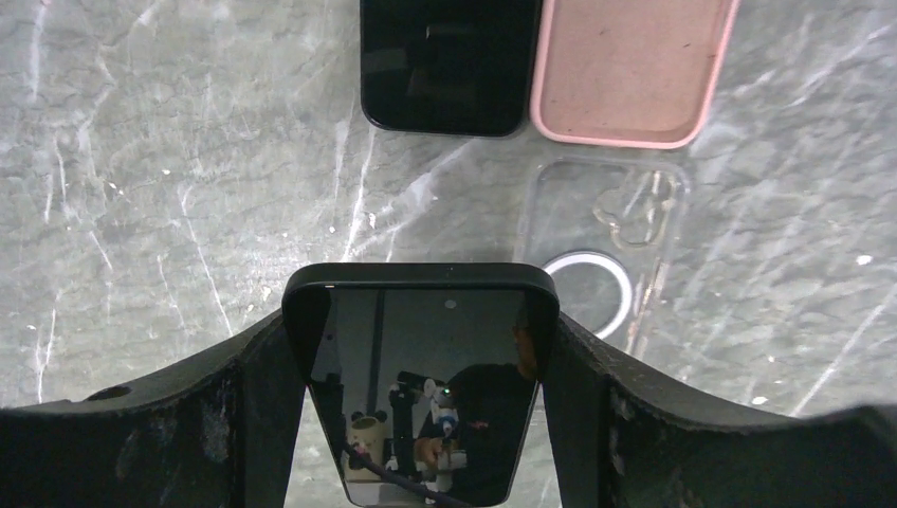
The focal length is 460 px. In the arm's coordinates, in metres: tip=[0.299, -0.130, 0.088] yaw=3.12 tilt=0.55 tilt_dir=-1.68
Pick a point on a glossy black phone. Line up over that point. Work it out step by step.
Glossy black phone: at (420, 403)
Spot straight below the gripper: (428, 310)
Offset right in the image ≈ -0.002 m
Offset up in the image ≈ -0.026 m
Image right, in the arm's axes = (cos(yaw), sin(yaw)) = (cos(3.12), sin(3.12)) = (-1.000, 0.022)
Image up, in the arm's axes = (-sin(yaw), cos(yaw)) = (-0.022, -1.000)
Move = offset right × image right + offset up × image up = -0.002 × (-1.000, 0.022) + (-0.026) × (-0.022, -1.000) = (0.003, 0.026) m
New position = tip + move = (0.299, -0.130) + (0.003, 0.026) = (0.302, -0.104) m
Distance to move = √(0.003² + 0.026²) = 0.026 m
Already lined up (within 0.02 m)? 0.026 ≥ 0.02, so no
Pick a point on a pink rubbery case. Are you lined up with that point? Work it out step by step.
Pink rubbery case: at (632, 70)
Spot straight below the gripper: (428, 310)
Offset right in the image ≈ 0.087 m
Offset up in the image ≈ 0.078 m
Image right, in the arm's axes = (cos(yaw), sin(yaw)) = (cos(3.12), sin(3.12)) = (-1.000, 0.022)
Image up, in the arm's axes = (-sin(yaw), cos(yaw)) = (-0.022, -1.000)
Move = offset right × image right + offset up × image up = 0.087 × (-1.000, 0.022) + 0.078 × (-0.022, -1.000) = (-0.089, -0.076) m
New position = tip + move = (0.299, -0.130) + (-0.089, -0.076) = (0.210, -0.206) m
Distance to move = √((-0.089)² + (-0.076)²) = 0.117 m
Lined up (within 0.02 m)? 0.117 ≥ 0.02, so no
